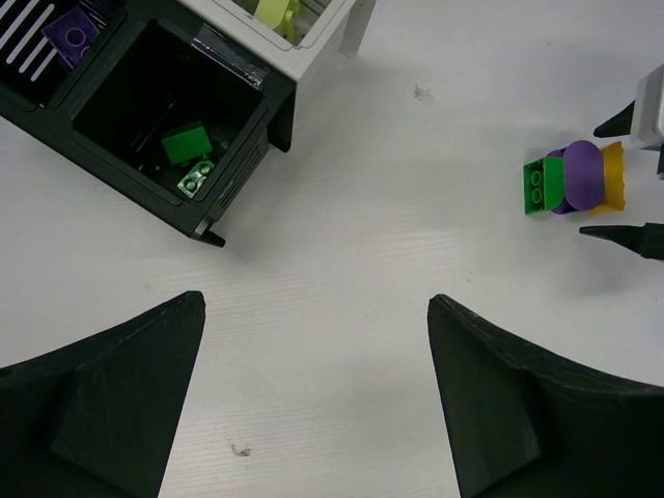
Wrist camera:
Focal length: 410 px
Question: Sweeping your gaze from the left side of the picture, which of the purple lego @ column 73, row 33 or the green brick @ column 188, row 142 would you notice earlier?
Answer: The purple lego

Question: Zoomed in at the bottom of this image and scrolling up, which of the green brick @ column 188, row 142 or the purple lego @ column 73, row 33 comes into view first?
Answer: The green brick

Question: On the horizontal interval spanning the centers of the green brick @ column 188, row 142 and the purple lego @ column 73, row 33, which end, right or left, is the green brick @ column 188, row 142 at?
Answer: Right

